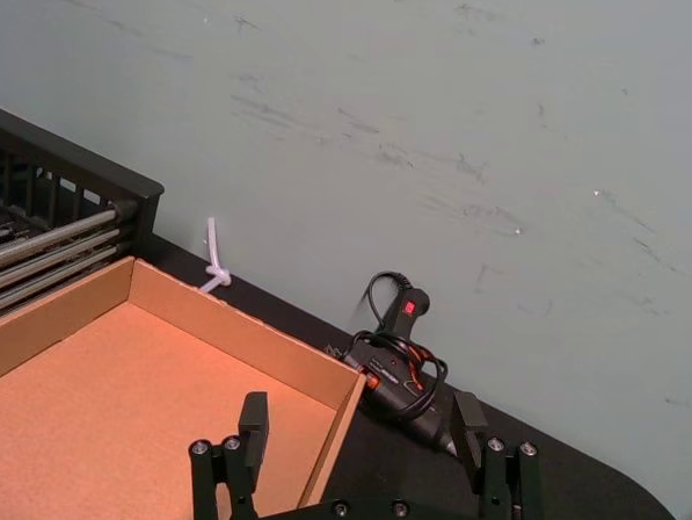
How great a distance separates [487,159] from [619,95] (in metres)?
0.096

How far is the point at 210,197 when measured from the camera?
43.4 centimetres

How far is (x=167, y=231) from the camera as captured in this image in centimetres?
46.2

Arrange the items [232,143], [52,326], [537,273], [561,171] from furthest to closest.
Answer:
1. [232,143]
2. [537,273]
3. [561,171]
4. [52,326]

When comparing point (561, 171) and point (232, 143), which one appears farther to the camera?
point (232, 143)

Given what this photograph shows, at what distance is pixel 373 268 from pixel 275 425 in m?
0.164

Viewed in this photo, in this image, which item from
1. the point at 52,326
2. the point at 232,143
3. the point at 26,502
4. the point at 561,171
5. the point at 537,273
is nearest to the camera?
the point at 26,502

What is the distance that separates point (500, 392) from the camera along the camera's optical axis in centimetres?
41.5

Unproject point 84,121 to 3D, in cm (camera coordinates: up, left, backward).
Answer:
(13.8, 26.1, -45.2)

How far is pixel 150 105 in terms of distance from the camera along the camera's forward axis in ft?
1.385

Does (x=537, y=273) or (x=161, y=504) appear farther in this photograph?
(x=537, y=273)

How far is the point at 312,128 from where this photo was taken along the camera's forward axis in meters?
0.383

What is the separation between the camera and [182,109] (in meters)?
0.413

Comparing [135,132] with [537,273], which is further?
[135,132]

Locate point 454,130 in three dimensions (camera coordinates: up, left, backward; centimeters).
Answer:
(9.9, -8.4, -35.3)

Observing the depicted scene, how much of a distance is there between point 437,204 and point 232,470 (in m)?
0.280

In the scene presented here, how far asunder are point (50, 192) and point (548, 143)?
38.3 centimetres

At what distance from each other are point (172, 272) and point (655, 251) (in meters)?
0.399

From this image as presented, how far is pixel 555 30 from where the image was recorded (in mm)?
314

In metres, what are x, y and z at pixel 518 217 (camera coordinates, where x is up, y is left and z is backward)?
(0.033, -0.136, -0.360)

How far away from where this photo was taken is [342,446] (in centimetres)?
31.0

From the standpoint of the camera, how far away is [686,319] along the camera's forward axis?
349 mm

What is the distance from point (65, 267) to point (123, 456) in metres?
0.130
